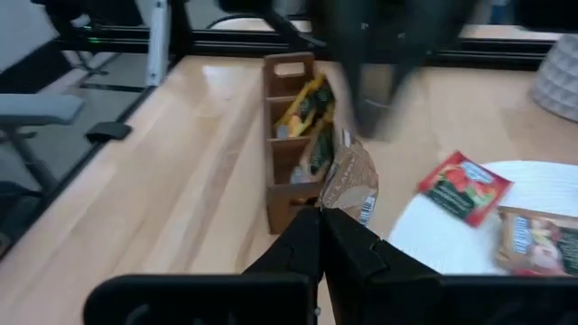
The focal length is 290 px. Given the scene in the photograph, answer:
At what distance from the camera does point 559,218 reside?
26.9 centimetres

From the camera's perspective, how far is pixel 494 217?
27.9cm

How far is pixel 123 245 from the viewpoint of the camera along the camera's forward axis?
11.10 inches

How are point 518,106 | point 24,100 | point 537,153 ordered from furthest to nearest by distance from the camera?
1. point 24,100
2. point 518,106
3. point 537,153

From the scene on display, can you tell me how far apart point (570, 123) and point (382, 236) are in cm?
31.5

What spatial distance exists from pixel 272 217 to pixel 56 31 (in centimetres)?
65.1

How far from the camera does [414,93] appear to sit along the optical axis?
0.43m

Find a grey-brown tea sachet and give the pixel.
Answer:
[350,181]

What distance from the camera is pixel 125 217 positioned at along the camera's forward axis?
0.30 meters

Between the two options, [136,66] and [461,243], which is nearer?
[461,243]

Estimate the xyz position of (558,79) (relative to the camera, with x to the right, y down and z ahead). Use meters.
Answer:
(0.343, -0.108, 0.368)

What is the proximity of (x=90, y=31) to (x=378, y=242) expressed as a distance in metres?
0.75

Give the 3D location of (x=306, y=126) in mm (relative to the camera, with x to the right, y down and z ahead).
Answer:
(17, -40, 308)

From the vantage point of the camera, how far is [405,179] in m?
0.32

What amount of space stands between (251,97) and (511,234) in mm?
364

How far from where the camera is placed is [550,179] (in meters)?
0.31

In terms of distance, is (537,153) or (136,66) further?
(136,66)

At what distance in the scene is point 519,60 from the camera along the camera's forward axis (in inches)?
17.94
